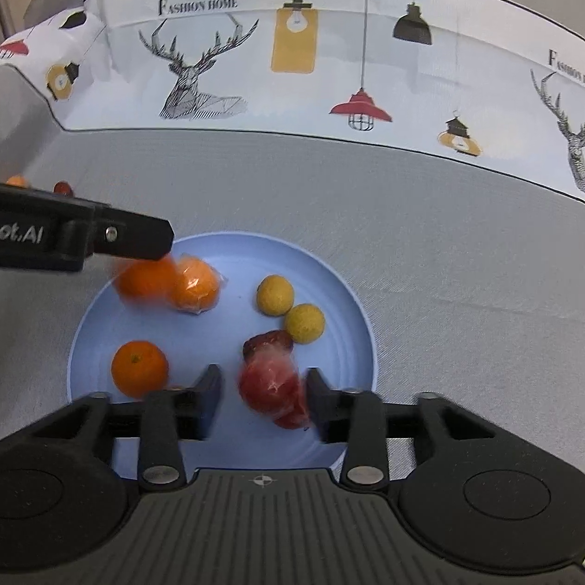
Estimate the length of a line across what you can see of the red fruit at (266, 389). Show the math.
Real size ~ 2.6 cm
Opposite edges: (259, 412), (280, 351)
Size in pixels = sqrt((280 - 259)**2 + (412 - 351)**2) = 65 px
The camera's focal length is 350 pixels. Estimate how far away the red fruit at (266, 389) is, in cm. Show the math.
Distance = focal length * real size / size in pixels = 350 * 2.6 / 65 = 14.0 cm
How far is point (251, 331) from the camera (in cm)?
23.8
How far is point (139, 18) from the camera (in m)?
0.40
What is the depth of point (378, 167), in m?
0.34
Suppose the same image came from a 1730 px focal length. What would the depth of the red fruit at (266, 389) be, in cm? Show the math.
Distance = focal length * real size / size in pixels = 1730 * 2.6 / 65 = 69.2 cm
